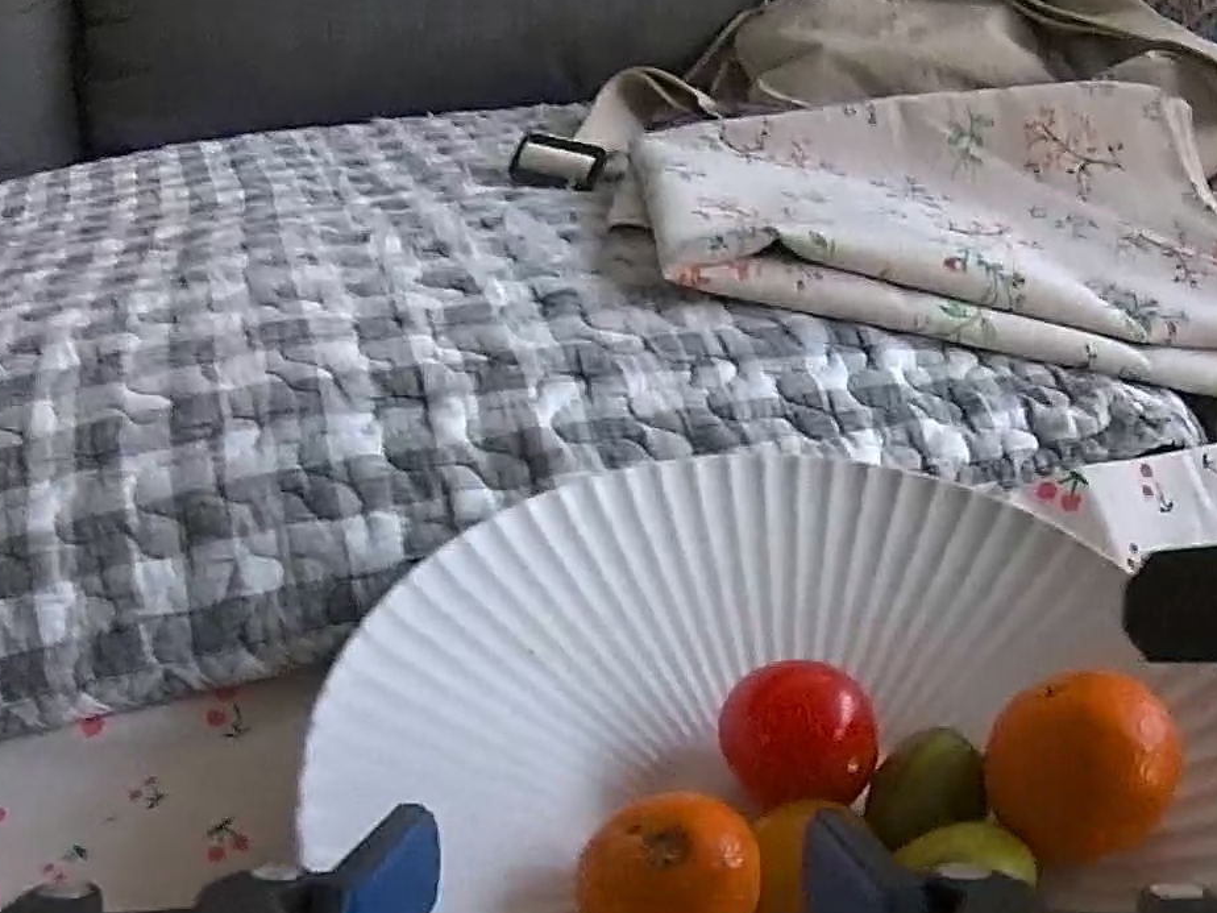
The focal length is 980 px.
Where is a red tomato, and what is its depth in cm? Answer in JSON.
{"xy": [798, 723], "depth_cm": 20.8}
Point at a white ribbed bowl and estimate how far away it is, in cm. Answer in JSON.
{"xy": [549, 669], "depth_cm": 23.7}
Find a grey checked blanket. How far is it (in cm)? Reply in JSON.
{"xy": [117, 432], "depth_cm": 26.3}
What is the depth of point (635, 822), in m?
0.183
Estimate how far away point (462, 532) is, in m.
0.272
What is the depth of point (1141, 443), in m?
0.306
